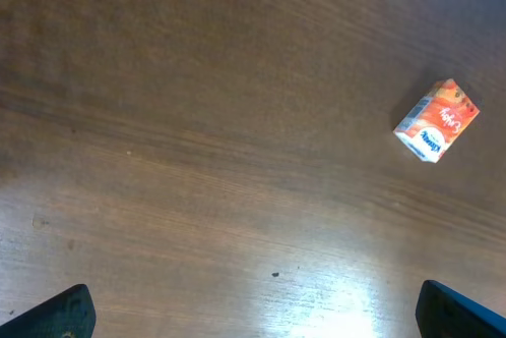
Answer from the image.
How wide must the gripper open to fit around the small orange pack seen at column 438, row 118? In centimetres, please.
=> 5.4 cm
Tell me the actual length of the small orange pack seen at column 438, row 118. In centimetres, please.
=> 8.0 cm
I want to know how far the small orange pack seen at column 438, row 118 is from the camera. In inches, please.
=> 13.6 in
